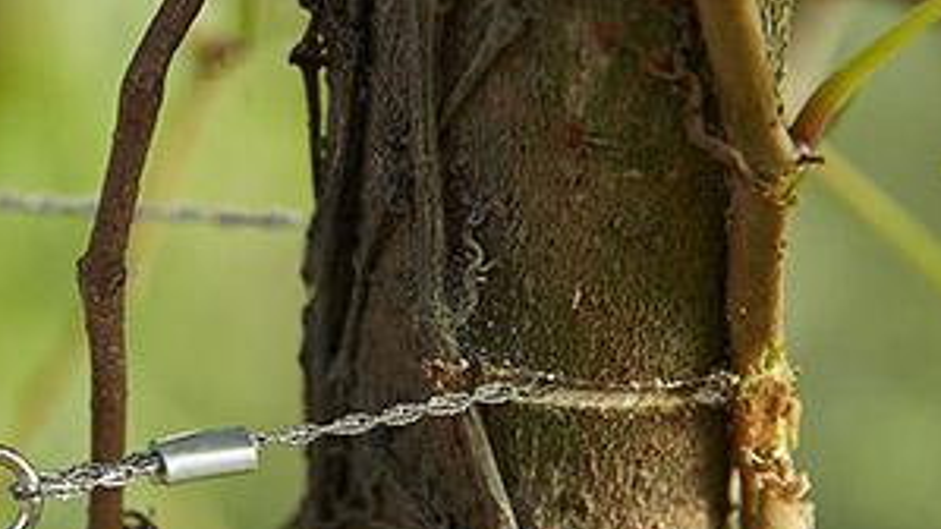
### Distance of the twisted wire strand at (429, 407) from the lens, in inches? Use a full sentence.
The distance between the lens and the twisted wire strand at (429, 407) is 8.0 in.

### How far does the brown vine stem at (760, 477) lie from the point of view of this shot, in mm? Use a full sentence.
From where the picture was taken, the brown vine stem at (760, 477) is about 207 mm away.

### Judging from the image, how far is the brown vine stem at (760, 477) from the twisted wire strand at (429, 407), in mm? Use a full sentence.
The estimated distance from the twisted wire strand at (429, 407) to the brown vine stem at (760, 477) is 22 mm.

